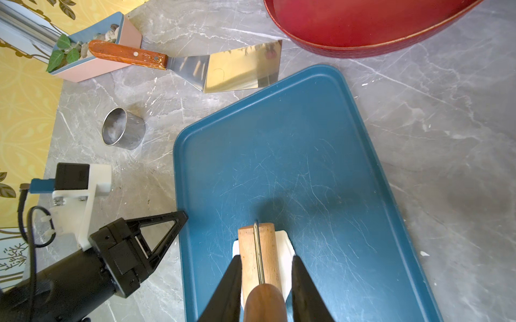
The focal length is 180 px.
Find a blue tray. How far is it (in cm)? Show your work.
Pixel: (278, 161)
Opposite edges: (182, 209), (391, 192)
Size in the image = √((391 − 182)² + (209 − 192)²) = 210 px
True size ≈ 27.0 cm
Depth = focal length × true size ÷ size in the image = 180 × 27.0 ÷ 210 = 23.1 cm
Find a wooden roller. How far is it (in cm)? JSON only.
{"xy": [250, 255], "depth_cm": 16.9}
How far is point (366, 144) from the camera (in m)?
0.203
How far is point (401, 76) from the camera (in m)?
0.208
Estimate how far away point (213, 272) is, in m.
0.238
